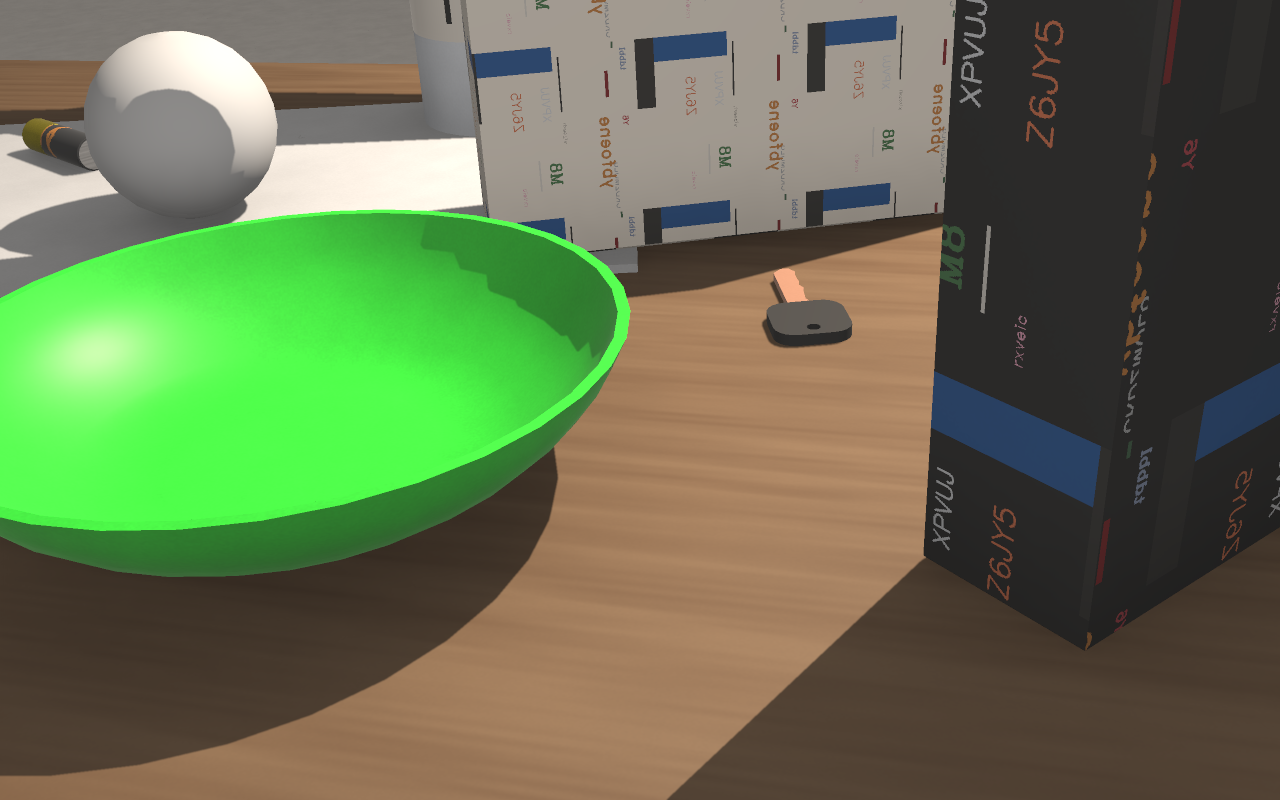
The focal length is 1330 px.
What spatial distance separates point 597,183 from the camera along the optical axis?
1.424ft

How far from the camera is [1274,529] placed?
0.29 meters

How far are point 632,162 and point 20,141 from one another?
32.6cm

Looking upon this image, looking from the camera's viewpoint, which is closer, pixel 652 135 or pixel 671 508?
pixel 671 508

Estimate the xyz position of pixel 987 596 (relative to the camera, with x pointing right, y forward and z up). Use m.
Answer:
(0.071, 0.273, -0.040)

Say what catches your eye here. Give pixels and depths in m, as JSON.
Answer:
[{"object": "ball", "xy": [180, 124], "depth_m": 0.454}, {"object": "bowl", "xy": [291, 386], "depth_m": 0.366}]

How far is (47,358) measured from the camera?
0.35 m

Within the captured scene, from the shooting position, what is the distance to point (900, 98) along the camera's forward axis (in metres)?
0.44

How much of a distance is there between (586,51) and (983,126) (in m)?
0.20

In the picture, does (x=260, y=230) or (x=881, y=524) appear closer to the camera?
(x=881, y=524)

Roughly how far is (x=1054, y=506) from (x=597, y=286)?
0.13 metres

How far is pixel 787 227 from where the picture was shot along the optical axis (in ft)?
1.49

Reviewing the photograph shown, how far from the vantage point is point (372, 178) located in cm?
52.7

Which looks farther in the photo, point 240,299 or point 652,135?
point 652,135

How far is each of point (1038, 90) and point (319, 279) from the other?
9.02 inches

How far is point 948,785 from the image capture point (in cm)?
22.7

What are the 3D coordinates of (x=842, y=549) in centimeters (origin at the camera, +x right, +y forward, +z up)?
(4.4, 29.1, -3.3)

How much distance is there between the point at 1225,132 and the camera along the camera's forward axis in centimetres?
22.0
